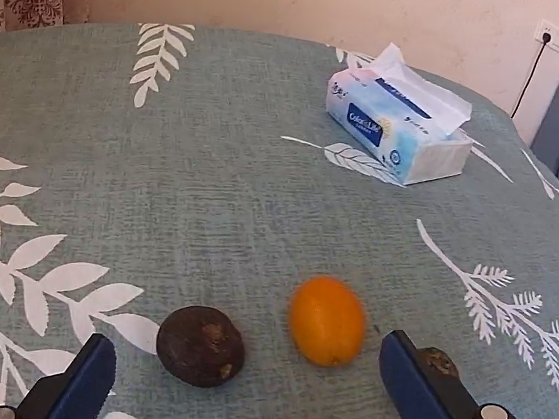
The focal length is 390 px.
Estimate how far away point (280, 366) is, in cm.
18.3
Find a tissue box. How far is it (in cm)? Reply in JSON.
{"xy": [382, 116], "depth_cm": 30.6}
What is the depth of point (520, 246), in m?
0.286
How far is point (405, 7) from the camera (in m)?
0.942
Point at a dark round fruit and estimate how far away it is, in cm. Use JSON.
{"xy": [200, 345], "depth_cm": 15.6}
